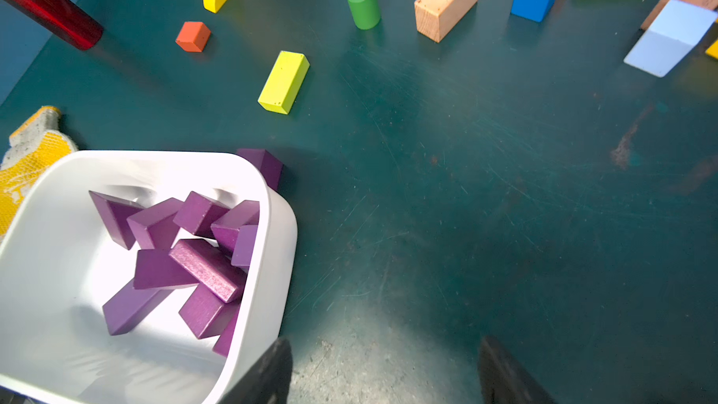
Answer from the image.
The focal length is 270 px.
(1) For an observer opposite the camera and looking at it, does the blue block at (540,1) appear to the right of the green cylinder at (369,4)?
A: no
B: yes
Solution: A
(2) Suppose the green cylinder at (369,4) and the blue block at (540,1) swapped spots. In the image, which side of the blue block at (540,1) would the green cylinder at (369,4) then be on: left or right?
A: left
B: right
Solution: B
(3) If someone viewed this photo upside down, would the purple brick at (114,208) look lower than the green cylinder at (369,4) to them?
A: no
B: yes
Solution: A
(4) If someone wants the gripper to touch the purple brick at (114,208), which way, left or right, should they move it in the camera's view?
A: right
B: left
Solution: B
